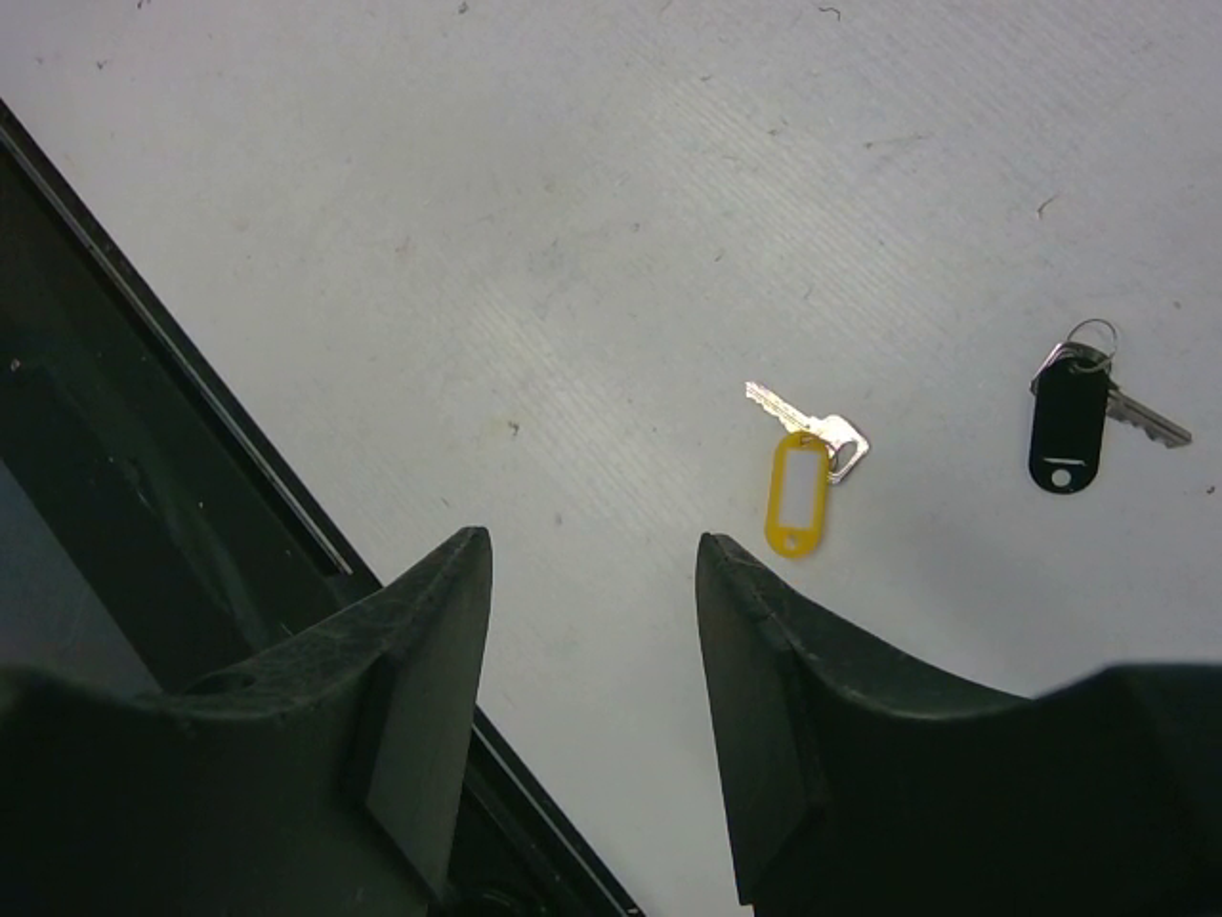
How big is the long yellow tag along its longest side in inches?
Looks like 1.9 in.
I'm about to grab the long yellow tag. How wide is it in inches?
Probably around 0.8 in.
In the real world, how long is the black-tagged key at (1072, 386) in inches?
I'd put the black-tagged key at (1072, 386) at 2.1 in.
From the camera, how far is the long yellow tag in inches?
Looks like 11.3 in.
